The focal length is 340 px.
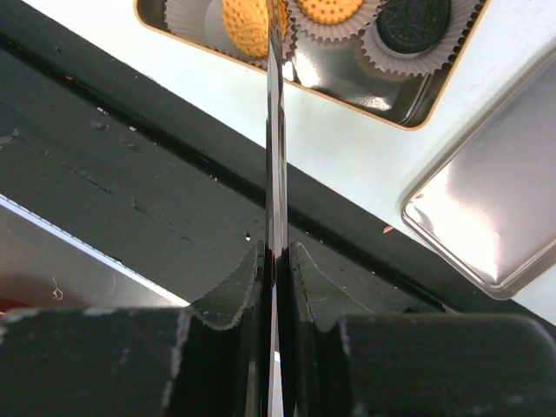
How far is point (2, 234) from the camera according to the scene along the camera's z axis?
319 millimetres

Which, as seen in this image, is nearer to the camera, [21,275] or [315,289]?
[315,289]

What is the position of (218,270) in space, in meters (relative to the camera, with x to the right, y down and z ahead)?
(-0.056, 0.053, 0.304)

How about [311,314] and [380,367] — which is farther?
[311,314]

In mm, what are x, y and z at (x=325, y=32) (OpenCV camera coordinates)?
(28, -116, 219)

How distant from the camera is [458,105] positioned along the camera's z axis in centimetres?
24.2

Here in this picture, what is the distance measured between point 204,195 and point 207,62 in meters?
0.103

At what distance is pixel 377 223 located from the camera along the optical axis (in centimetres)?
28.0

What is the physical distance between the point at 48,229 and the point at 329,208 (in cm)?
25.8

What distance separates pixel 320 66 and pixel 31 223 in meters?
0.292

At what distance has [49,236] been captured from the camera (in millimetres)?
313

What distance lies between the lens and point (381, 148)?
0.258 m

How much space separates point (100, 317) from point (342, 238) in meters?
0.264

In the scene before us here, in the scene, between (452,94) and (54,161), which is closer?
(452,94)

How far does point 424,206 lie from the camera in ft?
0.880

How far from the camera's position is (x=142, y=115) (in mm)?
277

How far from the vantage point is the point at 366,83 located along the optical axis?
0.237m
